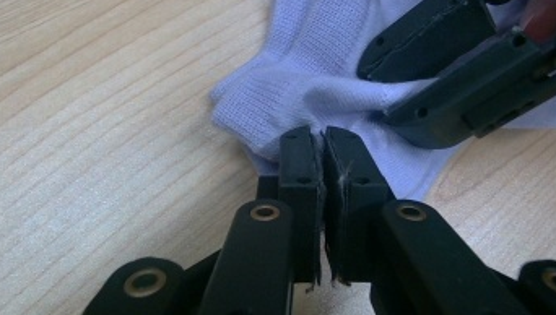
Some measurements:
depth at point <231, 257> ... 0.057 m.
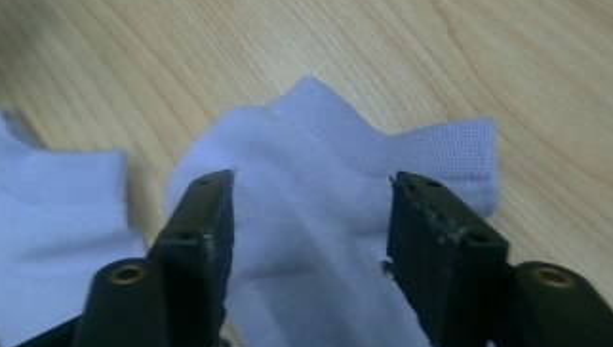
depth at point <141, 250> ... 0.123 m.
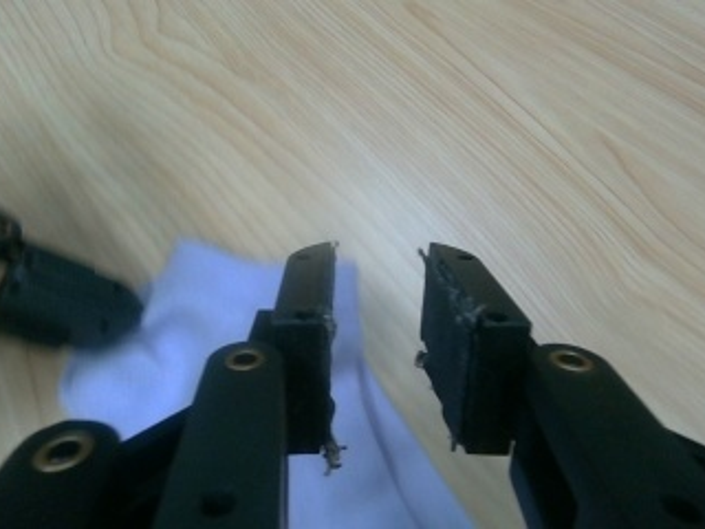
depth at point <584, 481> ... 0.053 m.
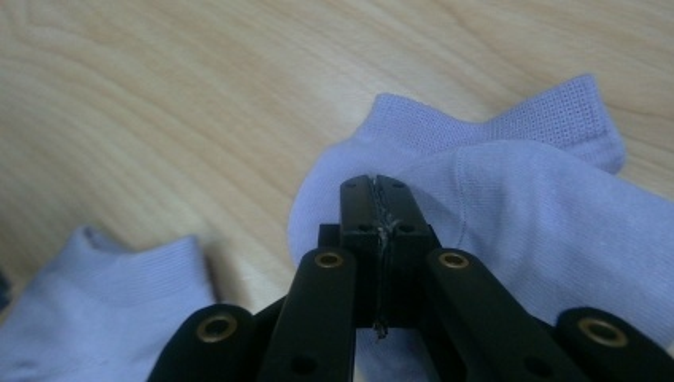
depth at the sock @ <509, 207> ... 0.084 m.
